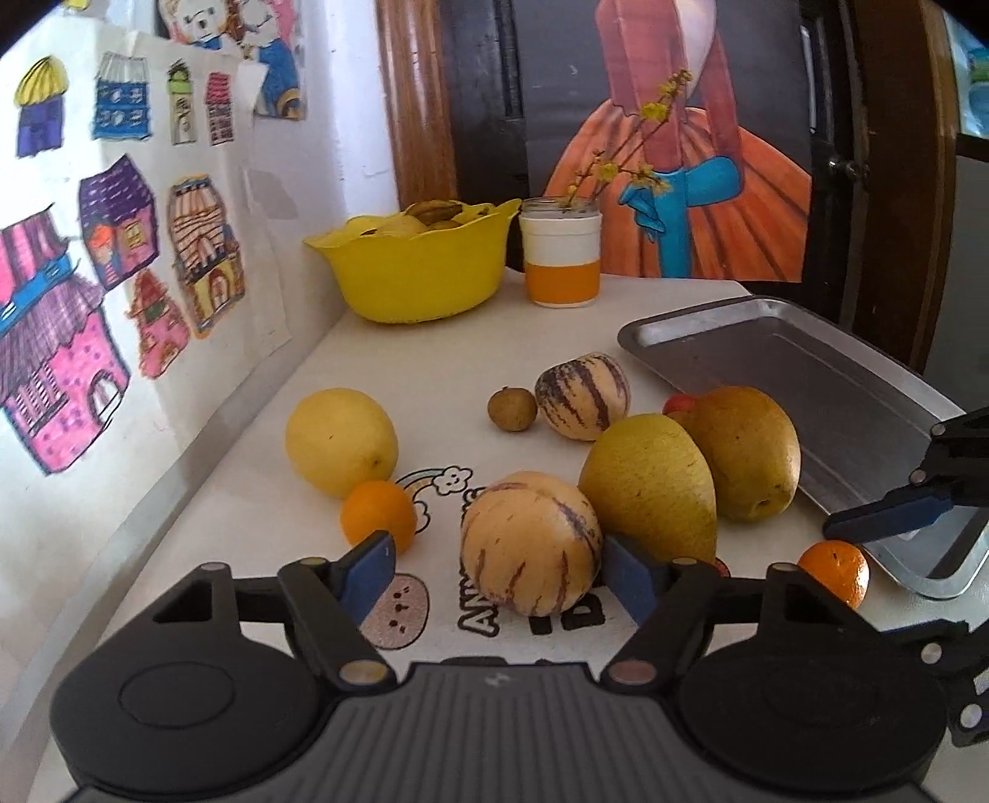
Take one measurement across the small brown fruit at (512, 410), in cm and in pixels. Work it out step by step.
Physical size ≈ 2.6 cm
Edge pixels: (512, 387), (512, 432)
Apparent size = 432 − 387 = 45 px
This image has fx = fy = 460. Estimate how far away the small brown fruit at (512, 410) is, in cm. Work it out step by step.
Distance = focal length × physical size ÷ apparent size = 460 × 2.6 ÷ 45 = 26.6 cm
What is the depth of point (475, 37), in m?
0.536
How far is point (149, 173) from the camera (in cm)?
16.8
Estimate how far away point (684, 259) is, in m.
0.763
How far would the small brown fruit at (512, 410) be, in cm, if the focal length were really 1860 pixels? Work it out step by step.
Distance = focal length × physical size ÷ apparent size = 1860 × 2.6 ÷ 45 = 107.5 cm
